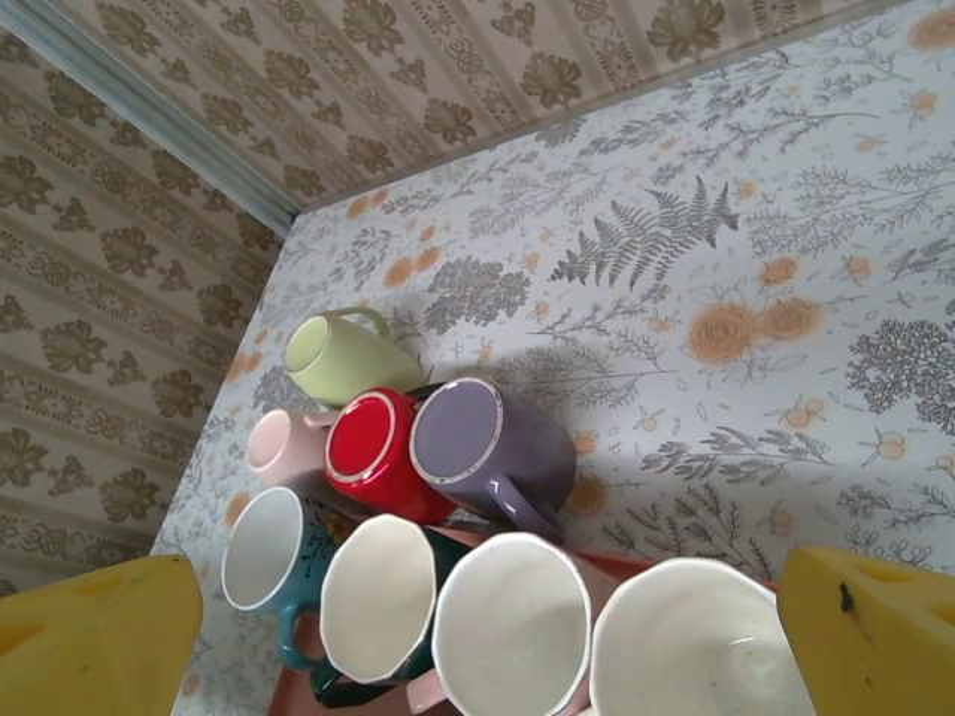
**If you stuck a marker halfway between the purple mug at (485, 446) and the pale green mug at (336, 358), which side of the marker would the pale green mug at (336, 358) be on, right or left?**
left

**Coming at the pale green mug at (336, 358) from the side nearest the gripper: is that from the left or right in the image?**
right

